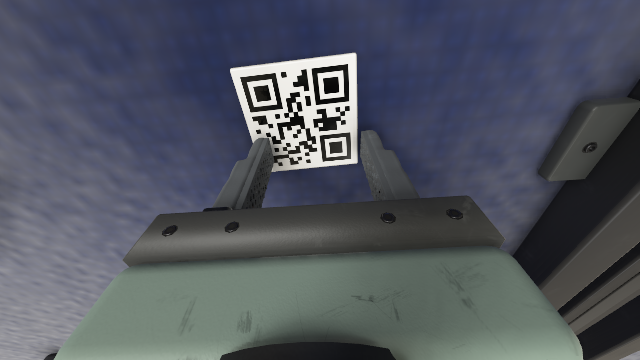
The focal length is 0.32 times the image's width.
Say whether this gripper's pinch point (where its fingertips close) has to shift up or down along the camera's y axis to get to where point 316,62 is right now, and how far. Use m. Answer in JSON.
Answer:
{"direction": "up", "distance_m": 0.044}

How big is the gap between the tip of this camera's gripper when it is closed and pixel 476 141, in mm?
118

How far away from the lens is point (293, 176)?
18.2 centimetres

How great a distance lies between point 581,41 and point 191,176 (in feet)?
0.881

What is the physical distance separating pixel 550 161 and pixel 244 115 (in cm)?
22.6

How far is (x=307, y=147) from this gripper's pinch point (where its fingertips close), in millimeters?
6

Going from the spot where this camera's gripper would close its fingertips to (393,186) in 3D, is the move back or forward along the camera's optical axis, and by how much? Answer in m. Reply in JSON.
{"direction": "back", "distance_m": 0.059}

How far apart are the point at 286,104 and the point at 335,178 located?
70 millimetres

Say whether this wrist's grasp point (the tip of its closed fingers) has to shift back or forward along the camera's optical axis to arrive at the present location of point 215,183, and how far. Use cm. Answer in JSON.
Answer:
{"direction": "forward", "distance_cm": 2.3}

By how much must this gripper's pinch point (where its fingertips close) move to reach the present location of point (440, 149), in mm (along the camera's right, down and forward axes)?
(93, 1, 7)

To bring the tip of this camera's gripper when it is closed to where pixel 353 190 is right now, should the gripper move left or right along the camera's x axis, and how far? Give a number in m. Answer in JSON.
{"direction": "right", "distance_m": 0.031}

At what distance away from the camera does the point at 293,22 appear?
12.1 centimetres

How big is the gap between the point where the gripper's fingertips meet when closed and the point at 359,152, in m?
0.034

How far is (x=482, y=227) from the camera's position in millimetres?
66

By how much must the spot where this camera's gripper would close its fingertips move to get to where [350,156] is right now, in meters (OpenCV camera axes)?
(0.026, 0.006, 0.006)

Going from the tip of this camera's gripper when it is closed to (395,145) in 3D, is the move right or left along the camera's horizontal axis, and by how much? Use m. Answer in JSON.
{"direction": "right", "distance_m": 0.059}

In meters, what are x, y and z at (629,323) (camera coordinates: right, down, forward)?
(0.411, 0.190, 0.299)

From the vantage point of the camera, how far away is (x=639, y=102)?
0.138m

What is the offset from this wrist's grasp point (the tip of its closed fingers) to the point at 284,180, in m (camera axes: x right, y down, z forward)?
(-0.026, 0.024, 0.022)

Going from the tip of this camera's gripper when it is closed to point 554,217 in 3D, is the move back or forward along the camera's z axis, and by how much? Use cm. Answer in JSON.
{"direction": "forward", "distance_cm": 3.5}
